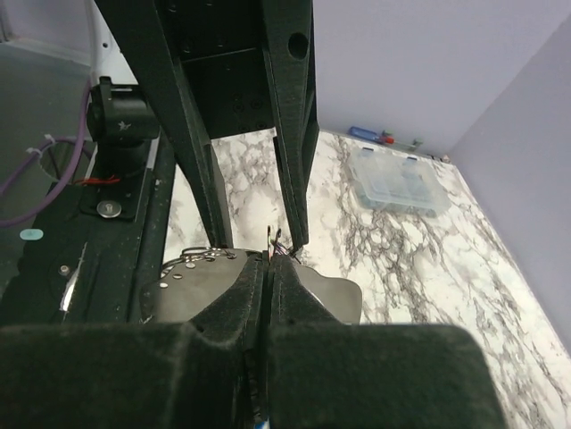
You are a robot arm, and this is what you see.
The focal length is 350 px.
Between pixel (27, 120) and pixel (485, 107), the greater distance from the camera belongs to pixel (485, 107).
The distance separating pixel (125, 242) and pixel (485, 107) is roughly 88 cm.
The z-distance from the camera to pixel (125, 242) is 46 cm.
